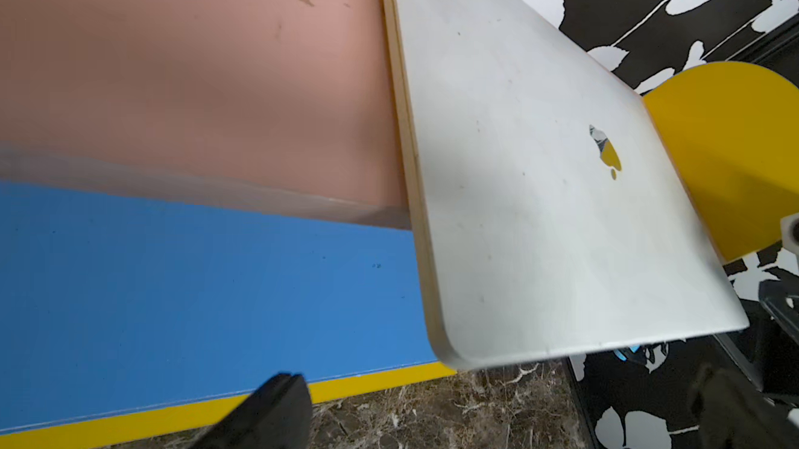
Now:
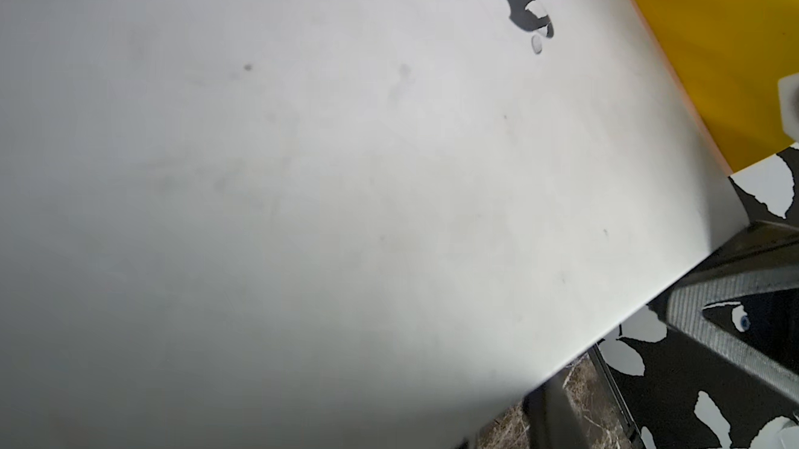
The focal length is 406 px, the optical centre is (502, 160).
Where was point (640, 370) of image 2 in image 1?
out of view
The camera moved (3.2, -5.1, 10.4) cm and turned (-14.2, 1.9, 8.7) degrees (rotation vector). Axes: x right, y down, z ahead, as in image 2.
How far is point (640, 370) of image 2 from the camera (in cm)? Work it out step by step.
In image 1: out of view, so can't triangulate
Depth ≈ 79.4 cm
